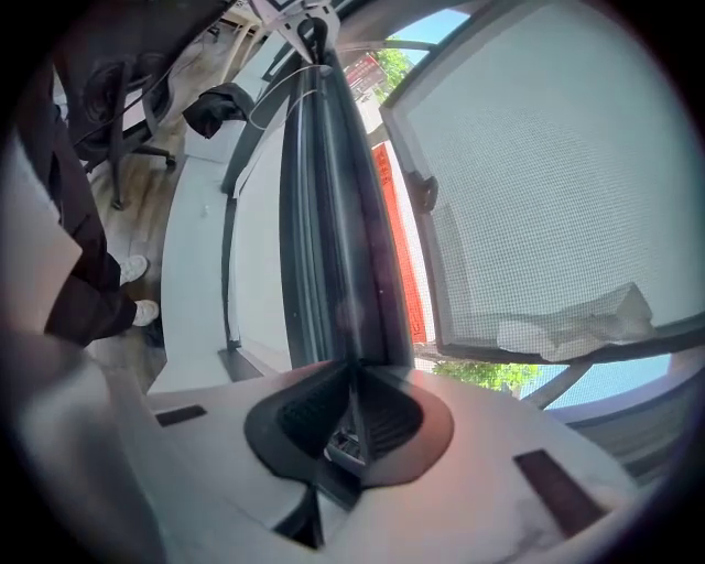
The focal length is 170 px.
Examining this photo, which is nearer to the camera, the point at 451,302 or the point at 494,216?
the point at 494,216

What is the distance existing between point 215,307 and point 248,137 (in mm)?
802

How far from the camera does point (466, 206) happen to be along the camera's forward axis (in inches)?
12.12

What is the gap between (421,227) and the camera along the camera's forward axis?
38.3 centimetres

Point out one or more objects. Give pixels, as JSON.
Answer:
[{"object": "bar", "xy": [329, 198]}]

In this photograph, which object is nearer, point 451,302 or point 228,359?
point 451,302

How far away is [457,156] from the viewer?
0.300 metres

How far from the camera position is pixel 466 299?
0.325 metres

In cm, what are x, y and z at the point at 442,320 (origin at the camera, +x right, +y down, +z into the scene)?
(20.8, 9.6, 35.4)

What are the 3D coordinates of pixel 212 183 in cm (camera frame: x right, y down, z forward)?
(-81.5, -55.3, 71.8)

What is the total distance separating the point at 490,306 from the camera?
0.278 metres

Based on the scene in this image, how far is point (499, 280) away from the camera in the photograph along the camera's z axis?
263 millimetres

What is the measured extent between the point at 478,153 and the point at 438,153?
0.353 feet

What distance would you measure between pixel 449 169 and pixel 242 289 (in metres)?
0.851

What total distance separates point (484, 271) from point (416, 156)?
359 millimetres

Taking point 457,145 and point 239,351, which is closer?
point 457,145

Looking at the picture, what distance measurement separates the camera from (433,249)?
0.374 m

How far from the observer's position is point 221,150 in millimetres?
658
